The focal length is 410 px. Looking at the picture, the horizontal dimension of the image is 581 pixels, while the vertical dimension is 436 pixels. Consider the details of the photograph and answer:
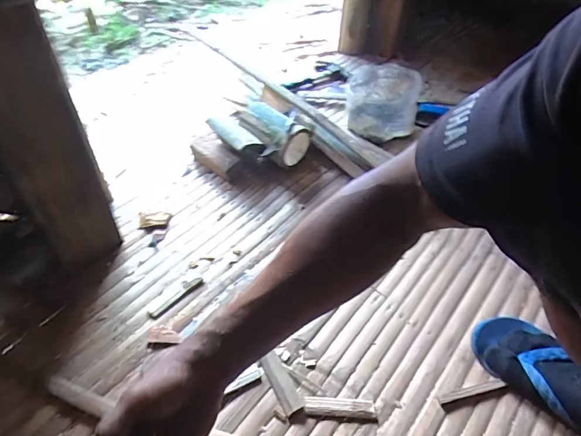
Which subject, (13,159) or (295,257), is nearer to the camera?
(295,257)

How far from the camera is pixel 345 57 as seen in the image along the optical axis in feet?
4.071

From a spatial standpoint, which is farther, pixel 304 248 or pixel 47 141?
pixel 47 141

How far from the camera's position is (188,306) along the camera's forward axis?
623 mm

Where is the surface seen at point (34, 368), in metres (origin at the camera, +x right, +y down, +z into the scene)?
(-0.343, 0.202, 0.553)

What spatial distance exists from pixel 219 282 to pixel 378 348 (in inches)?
10.27

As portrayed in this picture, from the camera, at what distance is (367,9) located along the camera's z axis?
1.267 m

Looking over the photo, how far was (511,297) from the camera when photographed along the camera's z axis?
67.5cm

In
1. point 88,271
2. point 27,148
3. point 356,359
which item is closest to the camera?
point 27,148

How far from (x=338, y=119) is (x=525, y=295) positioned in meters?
0.565

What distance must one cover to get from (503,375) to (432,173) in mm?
414

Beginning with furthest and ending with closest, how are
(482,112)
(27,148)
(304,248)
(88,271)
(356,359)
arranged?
(88,271) → (356,359) → (27,148) → (304,248) → (482,112)

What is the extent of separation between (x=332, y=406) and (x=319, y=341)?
3.49 inches

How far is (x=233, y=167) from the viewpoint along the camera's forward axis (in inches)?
31.86

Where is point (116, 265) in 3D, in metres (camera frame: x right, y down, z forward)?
(-0.287, 0.078, 0.678)

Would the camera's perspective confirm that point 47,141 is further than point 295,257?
Yes

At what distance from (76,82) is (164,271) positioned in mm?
1536

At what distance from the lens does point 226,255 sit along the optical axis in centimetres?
69.6

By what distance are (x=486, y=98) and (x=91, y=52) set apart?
7.235 feet

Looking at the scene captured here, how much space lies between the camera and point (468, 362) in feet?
1.910

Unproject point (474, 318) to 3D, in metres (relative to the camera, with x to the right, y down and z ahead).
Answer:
(0.287, 0.157, 0.643)

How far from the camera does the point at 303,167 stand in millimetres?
877

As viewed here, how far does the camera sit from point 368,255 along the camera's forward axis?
0.358 metres
